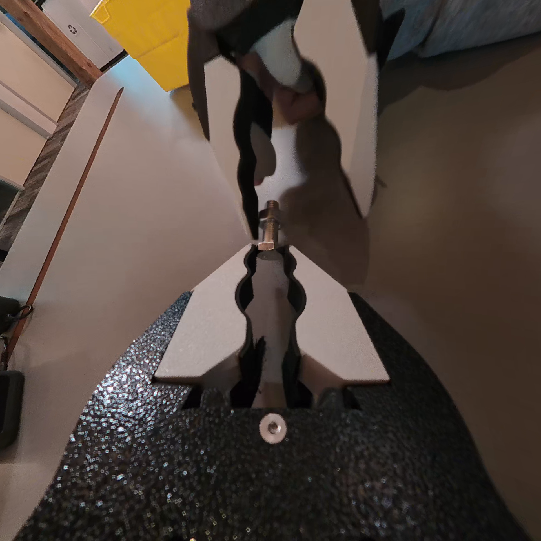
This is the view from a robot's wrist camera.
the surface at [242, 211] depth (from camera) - 14 cm
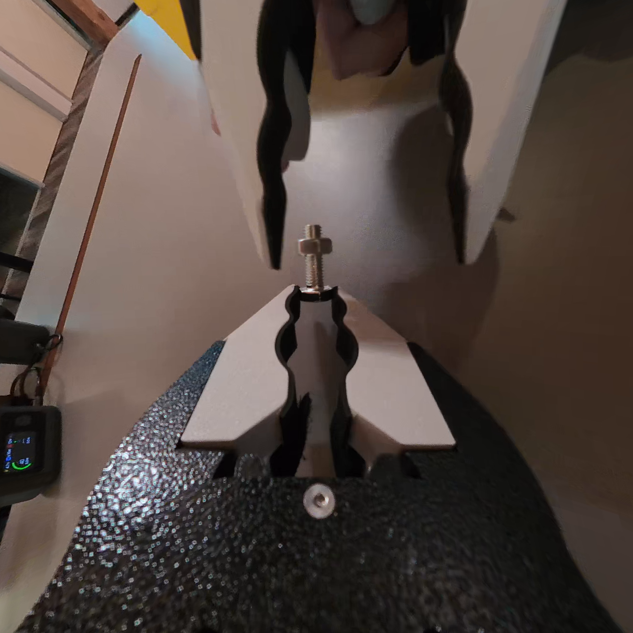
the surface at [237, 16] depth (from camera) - 7 cm
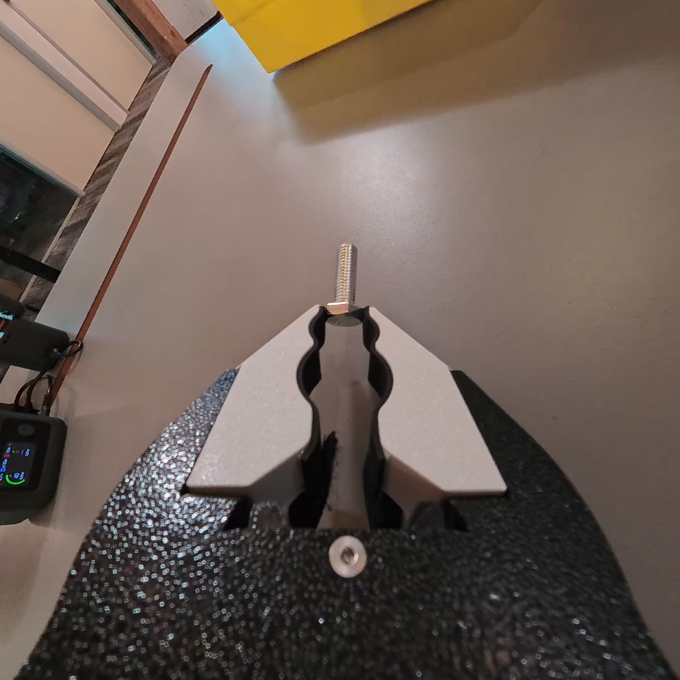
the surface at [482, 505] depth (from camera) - 6 cm
